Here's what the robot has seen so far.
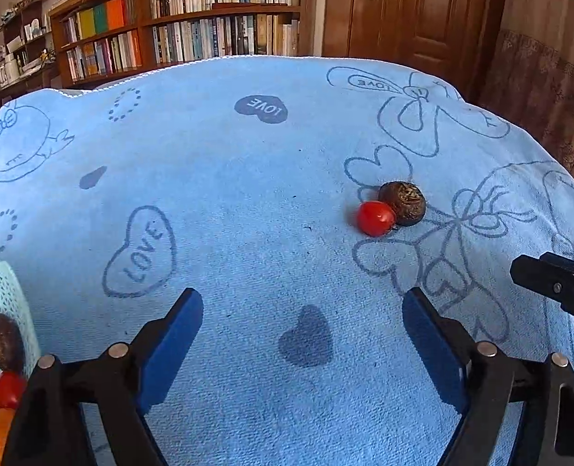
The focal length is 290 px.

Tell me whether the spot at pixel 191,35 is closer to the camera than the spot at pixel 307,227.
no
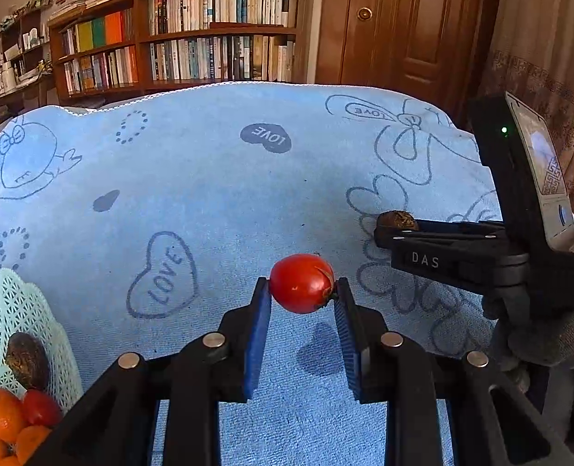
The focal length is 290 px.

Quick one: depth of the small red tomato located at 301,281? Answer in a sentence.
It's roughly 115 mm from the lens.
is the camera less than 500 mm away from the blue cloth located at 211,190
yes
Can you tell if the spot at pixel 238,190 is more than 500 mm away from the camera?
no
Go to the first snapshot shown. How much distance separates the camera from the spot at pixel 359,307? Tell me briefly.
Roughly 167 mm.
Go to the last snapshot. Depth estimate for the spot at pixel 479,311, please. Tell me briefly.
About 190 mm from the camera.
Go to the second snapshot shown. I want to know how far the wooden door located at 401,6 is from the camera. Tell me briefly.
Roughly 925 mm.
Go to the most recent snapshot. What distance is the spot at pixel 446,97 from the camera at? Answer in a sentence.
The camera is 1166 mm from the spot at pixel 446,97.
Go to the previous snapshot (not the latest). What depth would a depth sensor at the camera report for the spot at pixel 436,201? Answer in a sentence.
The depth is 229 mm.
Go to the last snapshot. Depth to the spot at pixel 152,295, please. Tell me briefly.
Looks like 191 mm.
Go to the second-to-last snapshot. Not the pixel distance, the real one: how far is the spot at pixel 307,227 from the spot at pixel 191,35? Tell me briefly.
About 1349 mm, straight-line.
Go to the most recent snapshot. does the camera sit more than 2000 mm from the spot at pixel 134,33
no
